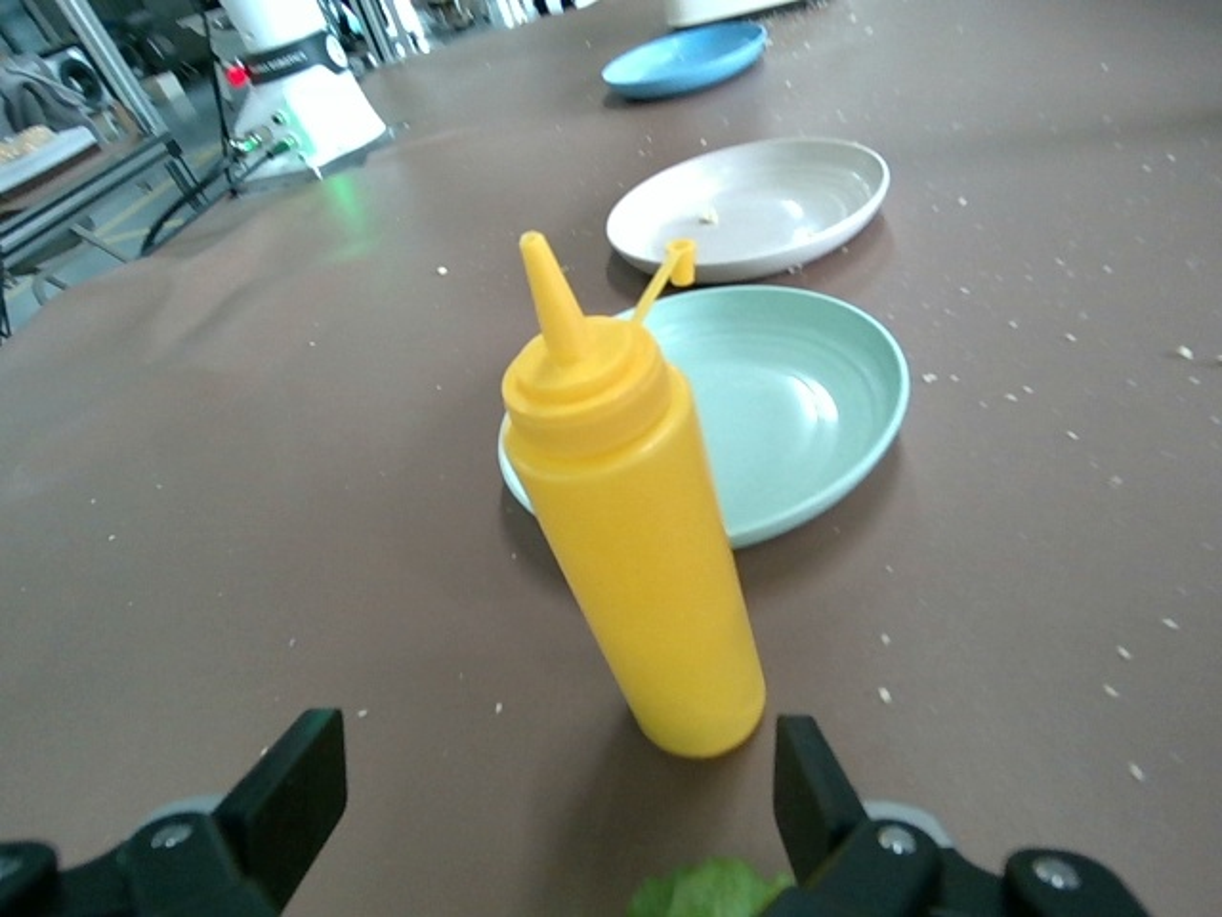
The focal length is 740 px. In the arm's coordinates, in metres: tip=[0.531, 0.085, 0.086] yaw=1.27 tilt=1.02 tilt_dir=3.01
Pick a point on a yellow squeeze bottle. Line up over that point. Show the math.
Yellow squeeze bottle: at (604, 444)
Going straight down, the gripper lands at: (659, 885)
Gap right in the picture ≈ 0.022 m (measured in the arm's xy plane; from this camera angle, the point appears left of the landing spot)
Gap up in the picture ≈ 0.038 m
Picture right, in the arm's axes = (cos(yaw), sin(yaw)) = (cos(1.27), sin(1.27)) = (0.296, 0.955)
Picture up, in the arm's axes = (-sin(yaw), cos(yaw)) = (-0.955, 0.296)
Move = gap right · picture right + gap up · picture up = 0.022 · (0.296, 0.955) + 0.038 · (-0.955, 0.296) = (-0.030, 0.032) m
New position = tip + move = (0.531, 0.085) + (-0.030, 0.032) = (0.501, 0.117) m
Distance to move = √((-0.030)² + 0.032²) = 0.044 m
Lined up to begin with (within 0.02 m)? 0.044 ≥ 0.02, so no
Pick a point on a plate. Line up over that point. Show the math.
Plate: at (799, 377)
Going straight down, the gripper lands at: (659, 885)
Gap right in the picture ≈ 0.089 m
Gap up in the picture ≈ 0.233 m
Picture right, in the arm's axes = (cos(yaw), sin(yaw)) = (cos(1.27), sin(1.27)) = (0.296, 0.955)
Picture up, in the arm's axes = (-sin(yaw), cos(yaw)) = (-0.955, 0.296)
Move = gap right · picture right + gap up · picture up = 0.089 · (0.296, 0.955) + 0.233 · (-0.955, 0.296) = (-0.196, 0.154) m
New position = tip + move = (0.531, 0.085) + (-0.196, 0.154) = (0.335, 0.239) m
Distance to move = √((-0.196)² + 0.154²) = 0.249 m
Lined up to begin with (within 0.02 m)? 0.249 ≥ 0.02, so no
